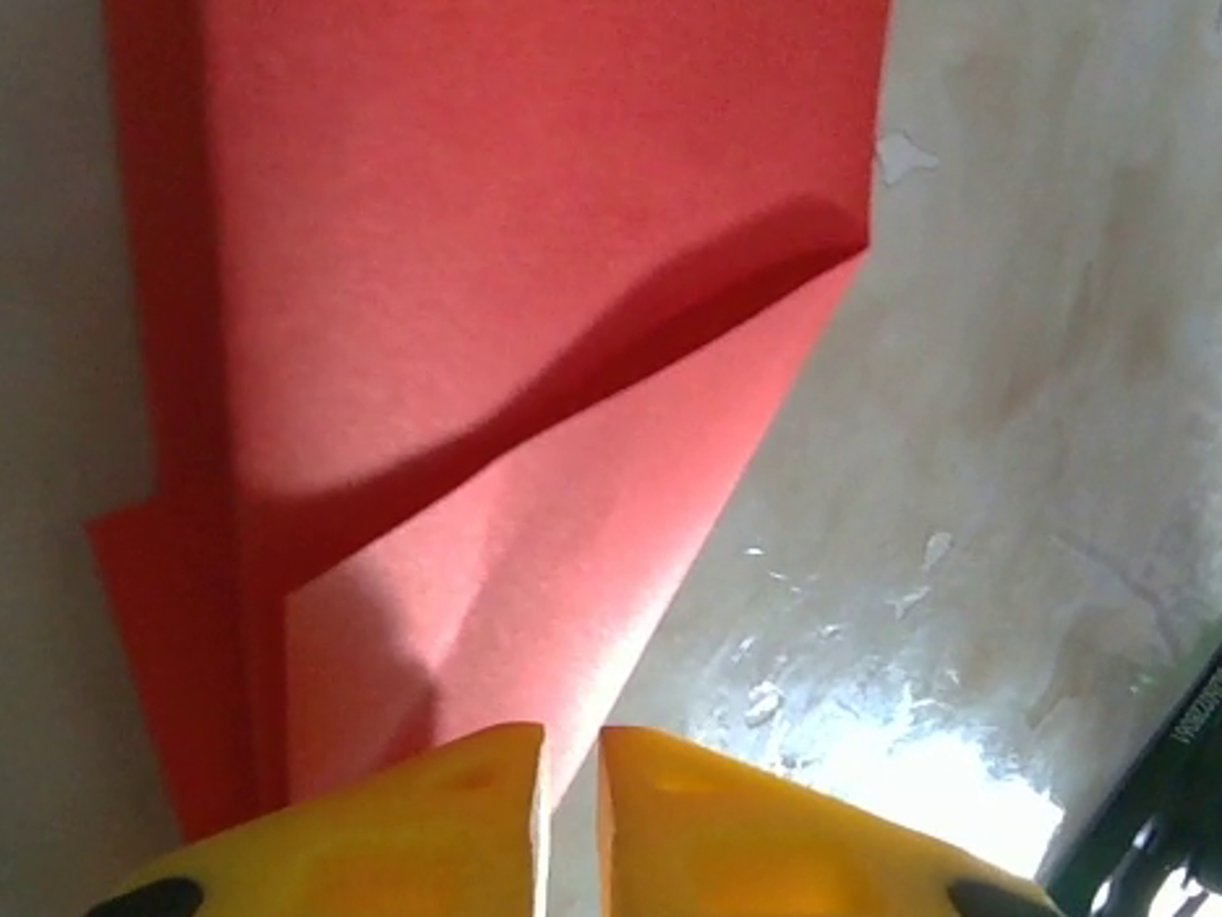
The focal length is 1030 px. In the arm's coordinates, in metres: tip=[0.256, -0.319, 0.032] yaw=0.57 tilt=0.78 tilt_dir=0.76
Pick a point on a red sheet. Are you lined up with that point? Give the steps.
Red sheet: pixel (497, 53)
Where the gripper would land if lowered vertically: (478, 710)
Error right in the picture ≈ 0.001 m
Error up in the picture ≈ 0.062 m
Picture right, in the arm's axes = (cos(yaw), sin(yaw)) = (cos(0.57), sin(0.57)) = (0.842, 0.540)
Picture up, in the arm's axes = (-sin(yaw), cos(yaw)) = (-0.540, 0.842)
Move = error right · picture right + error up · picture up = 0.001 · (0.842, 0.540) + 0.062 · (-0.540, 0.842) = (-0.033, 0.053) m
New position = tip + move = (0.256, -0.319) + (-0.033, 0.053) = (0.223, -0.266) m
Distance to move = √((-0.033)² + 0.053²) = 0.062 m
Lined up (within 0.02 m)? 0.062 ≥ 0.02, so no
